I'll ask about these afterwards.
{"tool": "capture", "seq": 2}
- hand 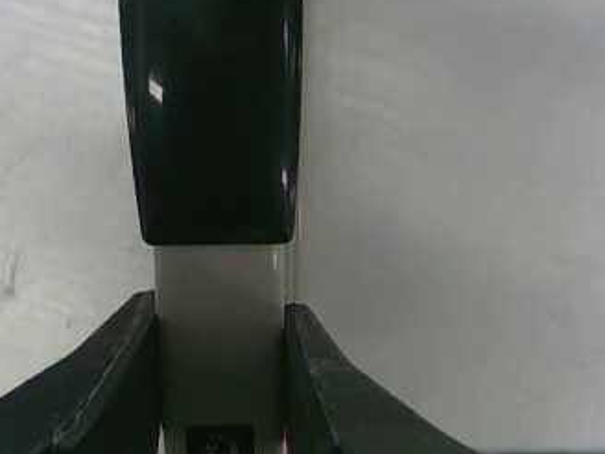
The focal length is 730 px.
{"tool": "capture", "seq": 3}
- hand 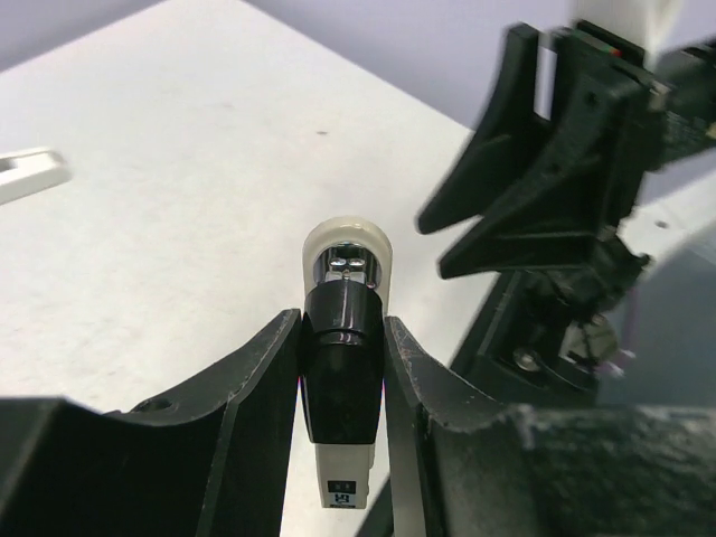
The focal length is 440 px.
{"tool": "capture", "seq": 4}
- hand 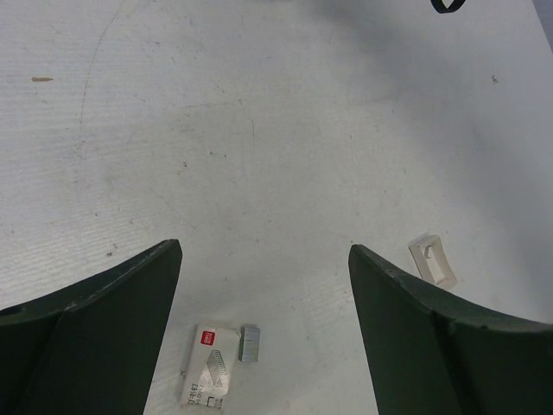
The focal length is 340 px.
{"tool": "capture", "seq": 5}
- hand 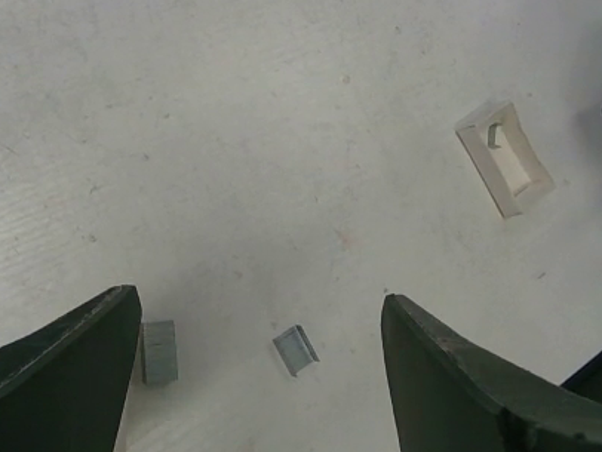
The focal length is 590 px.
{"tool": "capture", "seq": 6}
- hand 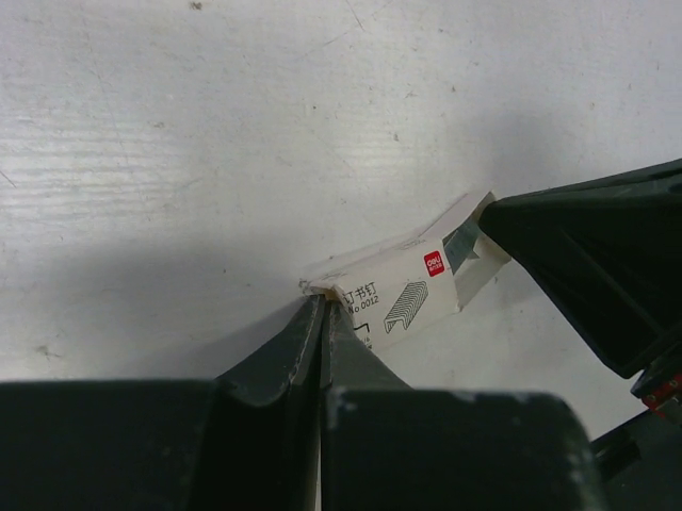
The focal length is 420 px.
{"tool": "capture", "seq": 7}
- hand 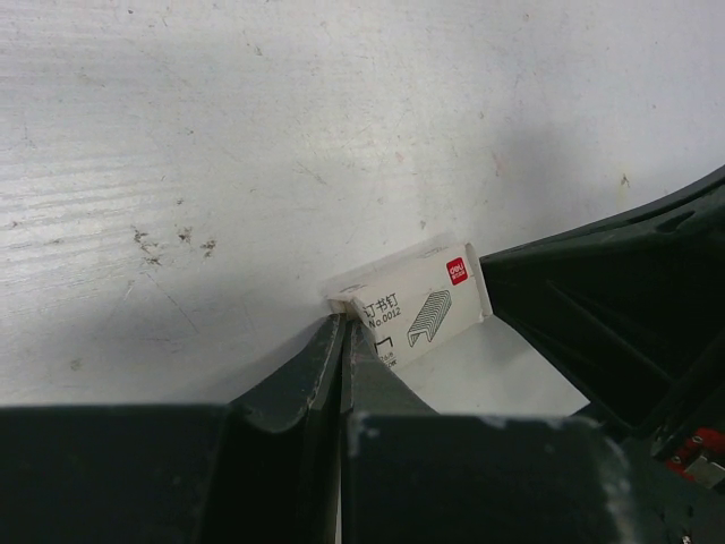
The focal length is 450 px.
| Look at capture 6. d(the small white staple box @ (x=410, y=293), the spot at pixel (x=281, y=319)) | 5 cm |
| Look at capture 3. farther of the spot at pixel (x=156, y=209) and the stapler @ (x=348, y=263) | the spot at pixel (x=156, y=209) |
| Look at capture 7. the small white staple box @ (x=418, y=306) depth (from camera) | 15 cm |
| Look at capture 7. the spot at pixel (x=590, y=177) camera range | 23 cm |
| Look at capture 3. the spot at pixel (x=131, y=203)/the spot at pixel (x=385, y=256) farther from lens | the spot at pixel (x=131, y=203) |
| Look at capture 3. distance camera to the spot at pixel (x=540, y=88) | 23 cm |
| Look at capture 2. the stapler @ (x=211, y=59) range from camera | 11 cm |
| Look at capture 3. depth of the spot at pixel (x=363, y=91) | 71 cm |
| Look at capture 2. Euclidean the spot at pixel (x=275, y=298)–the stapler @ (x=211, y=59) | 4 cm |
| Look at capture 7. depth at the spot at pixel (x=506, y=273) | 16 cm |
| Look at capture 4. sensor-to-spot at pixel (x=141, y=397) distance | 11 cm |
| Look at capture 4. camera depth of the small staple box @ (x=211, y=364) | 23 cm |
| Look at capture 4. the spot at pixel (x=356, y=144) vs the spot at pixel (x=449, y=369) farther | the spot at pixel (x=356, y=144) |
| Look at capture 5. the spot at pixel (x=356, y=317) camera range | 27 cm |
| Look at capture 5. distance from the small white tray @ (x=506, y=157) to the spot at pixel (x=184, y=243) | 18 cm |
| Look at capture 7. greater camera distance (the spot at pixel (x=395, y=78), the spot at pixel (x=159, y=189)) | the spot at pixel (x=395, y=78) |
